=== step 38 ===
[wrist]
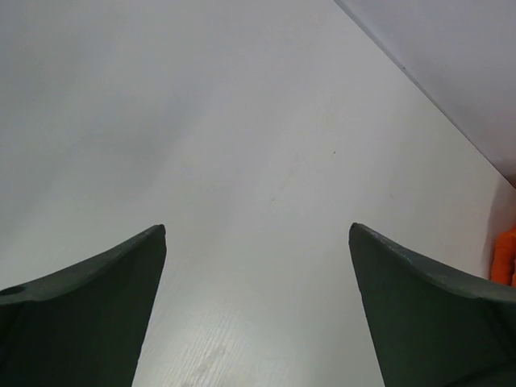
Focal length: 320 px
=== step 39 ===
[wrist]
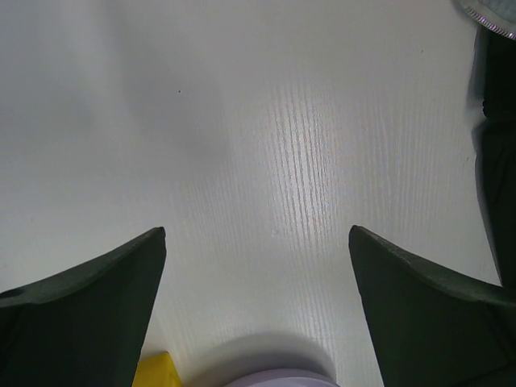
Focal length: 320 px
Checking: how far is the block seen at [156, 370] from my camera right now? Approximately 0.258 m
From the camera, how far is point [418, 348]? Approximately 0.086 m
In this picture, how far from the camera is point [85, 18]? Approximately 0.183 m
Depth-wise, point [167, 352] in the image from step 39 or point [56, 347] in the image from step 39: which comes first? Point [56, 347] in the image from step 39
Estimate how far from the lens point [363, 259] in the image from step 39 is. Approximately 0.131 m
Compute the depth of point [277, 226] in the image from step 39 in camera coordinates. Approximately 0.259 m
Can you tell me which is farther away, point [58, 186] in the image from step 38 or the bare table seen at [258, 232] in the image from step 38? The bare table seen at [258, 232] in the image from step 38
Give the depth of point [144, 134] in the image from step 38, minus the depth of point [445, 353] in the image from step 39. 0.211 m
